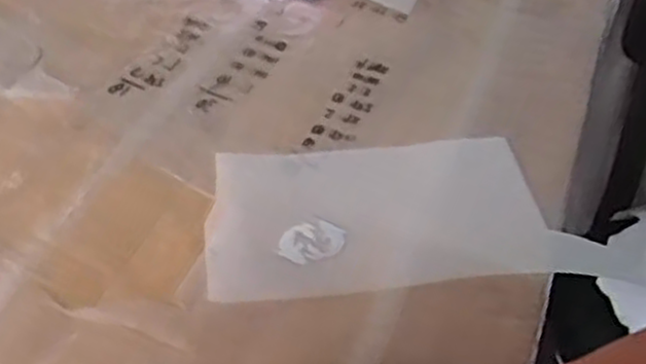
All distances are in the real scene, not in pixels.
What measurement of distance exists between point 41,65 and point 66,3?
8.9cm

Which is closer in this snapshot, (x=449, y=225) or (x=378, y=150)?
(x=449, y=225)

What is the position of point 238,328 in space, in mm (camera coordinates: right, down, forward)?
(-46, 80, 436)

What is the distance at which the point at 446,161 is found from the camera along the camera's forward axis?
0.547 m

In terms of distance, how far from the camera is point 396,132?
56.4 centimetres

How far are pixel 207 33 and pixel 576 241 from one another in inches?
12.95

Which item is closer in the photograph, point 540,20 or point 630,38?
point 540,20

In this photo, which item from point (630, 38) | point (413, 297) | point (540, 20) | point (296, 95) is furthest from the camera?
point (630, 38)

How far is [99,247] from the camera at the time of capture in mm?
473

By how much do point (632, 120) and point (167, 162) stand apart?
0.650 meters

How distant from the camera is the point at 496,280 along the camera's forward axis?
46.7 cm

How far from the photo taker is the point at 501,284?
465 mm

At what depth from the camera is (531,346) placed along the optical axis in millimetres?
447

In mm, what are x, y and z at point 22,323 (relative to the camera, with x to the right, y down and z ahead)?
(-161, 75, 426)

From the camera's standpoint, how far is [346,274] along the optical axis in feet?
1.544

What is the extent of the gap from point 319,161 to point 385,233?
0.249 ft

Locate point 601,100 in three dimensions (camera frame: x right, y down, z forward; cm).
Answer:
(32.6, -9.6, 94.0)

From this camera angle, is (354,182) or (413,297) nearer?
(413,297)

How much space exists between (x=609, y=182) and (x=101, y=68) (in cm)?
68.1

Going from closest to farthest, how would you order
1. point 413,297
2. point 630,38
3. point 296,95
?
point 413,297 < point 296,95 < point 630,38

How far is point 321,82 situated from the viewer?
0.603 m

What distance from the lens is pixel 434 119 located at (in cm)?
57.3

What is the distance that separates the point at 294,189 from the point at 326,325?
0.106 metres
